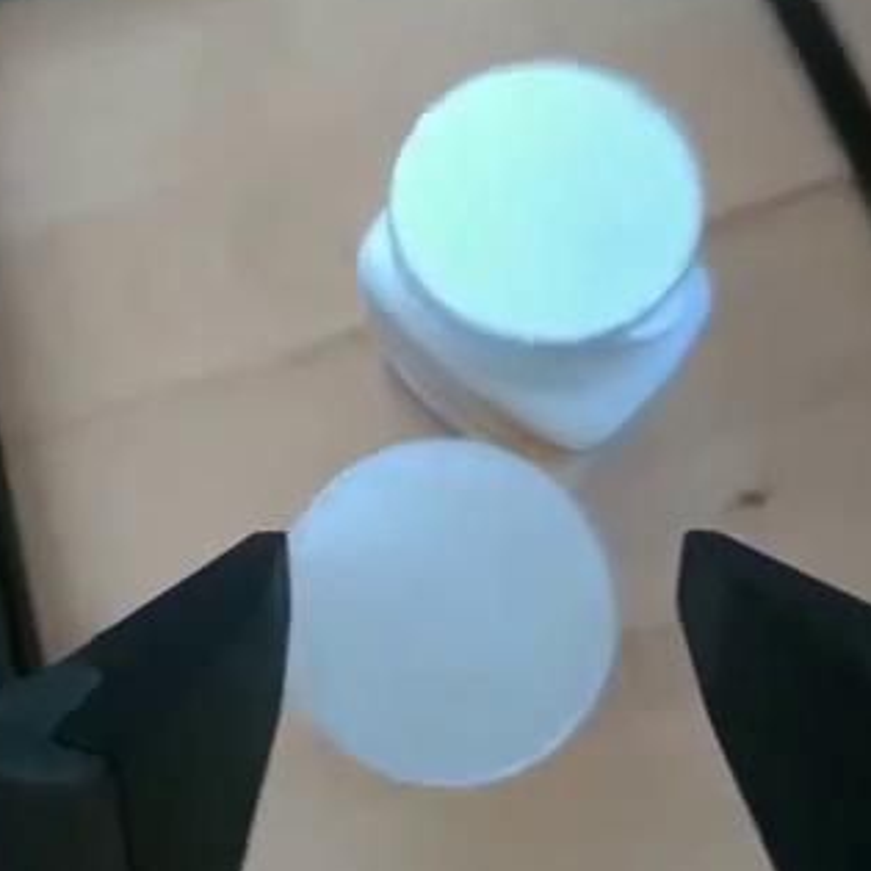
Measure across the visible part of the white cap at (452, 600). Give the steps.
Physical span ≈ 4.3 cm
Endpoints: (452, 441), (452, 786)
Apparent span = 786 - 441 = 345 px
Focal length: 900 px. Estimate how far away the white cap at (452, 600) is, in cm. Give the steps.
Depth = focal length × physical span / apparent span = 900 × 4.3 / 345 = 11.2 cm
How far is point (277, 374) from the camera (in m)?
0.191
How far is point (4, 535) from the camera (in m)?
0.183
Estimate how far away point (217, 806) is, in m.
0.080
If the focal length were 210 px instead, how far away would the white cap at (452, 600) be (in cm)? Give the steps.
Depth = focal length × physical span / apparent span = 210 × 4.3 / 345 = 2.6 cm
